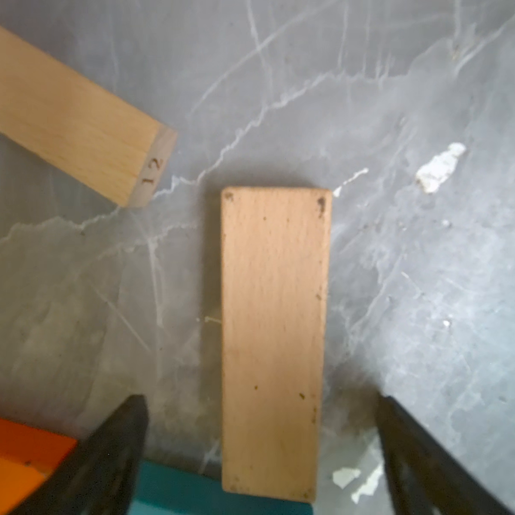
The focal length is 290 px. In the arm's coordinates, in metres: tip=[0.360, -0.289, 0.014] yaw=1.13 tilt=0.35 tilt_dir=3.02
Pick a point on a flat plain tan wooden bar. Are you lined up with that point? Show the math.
Flat plain tan wooden bar: at (274, 344)
Where the gripper would land: (255, 412)
Offset right in the image ~ 0.006 m
Offset up in the image ~ 0.026 m
Image right, in the arm's axes = (cos(yaw), sin(yaw)) = (cos(1.13), sin(1.13)) = (0.427, 0.904)
Image up, in the arm's axes = (-sin(yaw), cos(yaw)) = (-0.904, 0.427)
Move = offset right * image right + offset up * image up = 0.006 * (0.427, 0.904) + 0.026 * (-0.904, 0.427) = (-0.021, 0.017) m
Goal = tip + move = (0.360, -0.289) + (-0.021, 0.017) = (0.339, -0.272) m
Distance to move = sqrt((-0.021)**2 + 0.017**2) = 0.027 m
Lined up (within 0.02 m)? 0.027 >= 0.02, so no
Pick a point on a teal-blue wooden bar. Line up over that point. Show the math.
Teal-blue wooden bar: at (171, 490)
Where the gripper would land: (255, 412)
Offset right in the image ~ -0.029 m
Offset up in the image ~ -0.028 m
Image right, in the arm's axes = (cos(yaw), sin(yaw)) = (cos(1.13), sin(1.13)) = (0.427, 0.904)
Image up, in the arm's axes = (-sin(yaw), cos(yaw)) = (-0.904, 0.427)
Move = offset right * image right + offset up * image up = -0.029 * (0.427, 0.904) + (-0.028) * (-0.904, 0.427) = (0.013, -0.038) m
Goal = tip + move = (0.360, -0.289) + (0.013, -0.038) = (0.373, -0.327) m
Distance to move = sqrt(0.013**2 + (-0.038)**2) = 0.040 m
Lined up before moving (within 0.02 m)? 0.040 >= 0.02, so no
